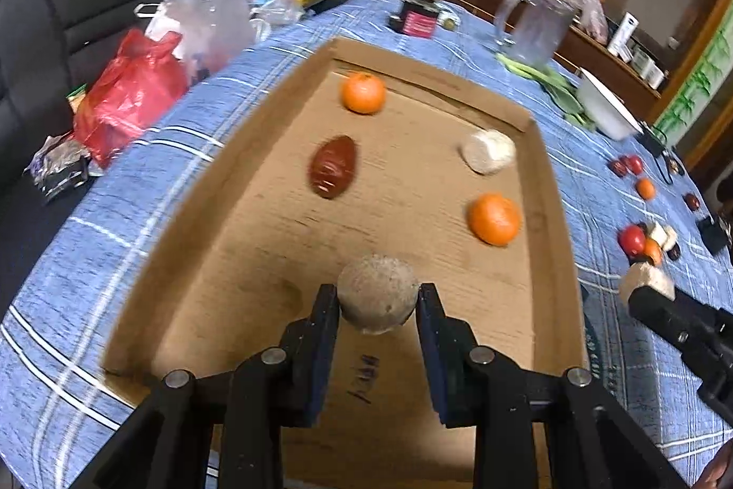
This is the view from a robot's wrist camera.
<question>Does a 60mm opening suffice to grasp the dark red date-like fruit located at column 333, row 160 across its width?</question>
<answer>yes</answer>
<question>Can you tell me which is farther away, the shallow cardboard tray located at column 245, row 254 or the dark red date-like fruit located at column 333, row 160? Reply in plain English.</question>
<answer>Between the shallow cardboard tray located at column 245, row 254 and the dark red date-like fruit located at column 333, row 160, the more distant from the lens is the dark red date-like fruit.</answer>
